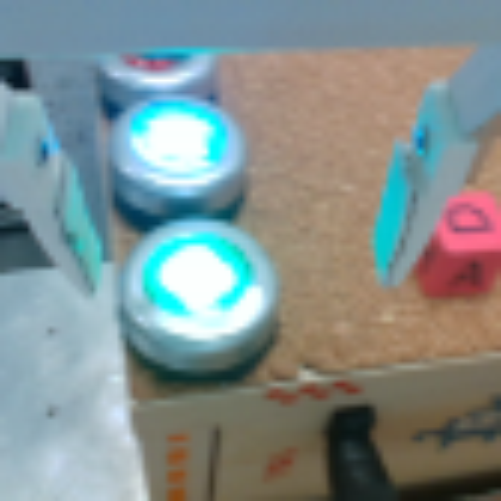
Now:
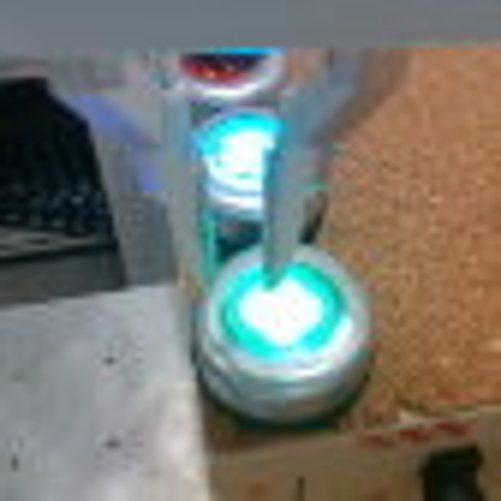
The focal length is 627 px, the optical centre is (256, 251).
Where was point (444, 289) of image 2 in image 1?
[347, 267]
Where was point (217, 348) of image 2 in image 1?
[139, 309]
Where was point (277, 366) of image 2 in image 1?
[192, 325]
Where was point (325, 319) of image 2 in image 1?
[236, 286]
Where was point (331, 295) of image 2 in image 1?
[242, 265]
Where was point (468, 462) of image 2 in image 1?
[362, 419]
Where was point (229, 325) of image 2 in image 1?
[150, 289]
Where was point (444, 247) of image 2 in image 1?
[350, 231]
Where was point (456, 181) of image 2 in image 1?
[366, 174]
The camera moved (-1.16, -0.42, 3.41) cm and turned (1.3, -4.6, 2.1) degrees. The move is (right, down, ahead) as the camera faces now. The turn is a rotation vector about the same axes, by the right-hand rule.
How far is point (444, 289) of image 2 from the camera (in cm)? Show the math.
Match in image 1: (347, 267)
Lens distortion: small
With the camera's turn undone = (347, 267) rotated by (-1.3, 4.6, -2.1) degrees = (400, 277)
Disparity in x = 400 - 444 = -44 px
Pixels from centre = 400 - 256 = 144 px
Depth = (focal length * move right - pixels from centre * move ahead) / disparity = (627 * (-1.16) - 144 * 3.41) / (-44) = (-727.32 - 491.04) / (-44) = -1218.36 / (-44) = 27.7 cm
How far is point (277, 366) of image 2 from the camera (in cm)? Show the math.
Match in image 1: (192, 325)
Lens distortion: small
With the camera's turn undone = (192, 325) rotated by (-1.3, 4.6, -2.1) degrees = (245, 340)
Disparity in x = 245 - 277 = -32 px
Pixels from centre = 245 - 256 = -11 px
Depth = (focal length * move right - pixels from centre * move ahead) / disparity = (627 * (-1.16) - (-11) * 3.41) / (-32) = (-727.32 - (-37.51)) / (-32) = -689.81 / (-32) = 21.6 cm
